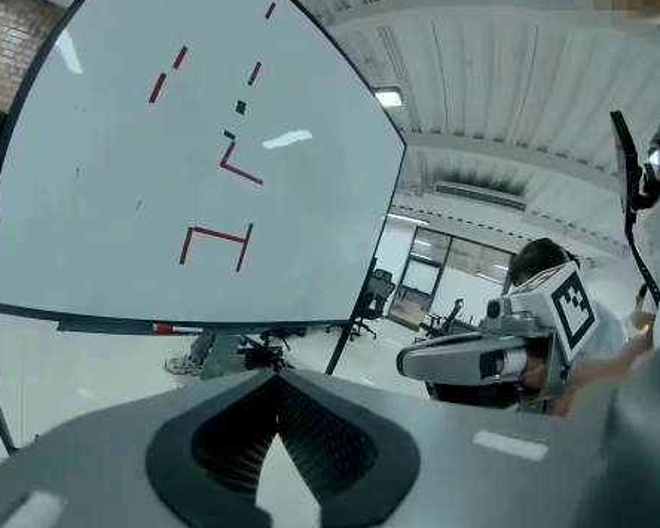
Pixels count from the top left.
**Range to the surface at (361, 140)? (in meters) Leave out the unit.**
0.76

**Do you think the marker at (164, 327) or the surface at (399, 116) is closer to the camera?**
marker at (164, 327)

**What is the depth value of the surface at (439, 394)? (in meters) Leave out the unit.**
0.20

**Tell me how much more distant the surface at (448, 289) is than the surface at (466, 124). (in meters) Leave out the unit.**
3.02

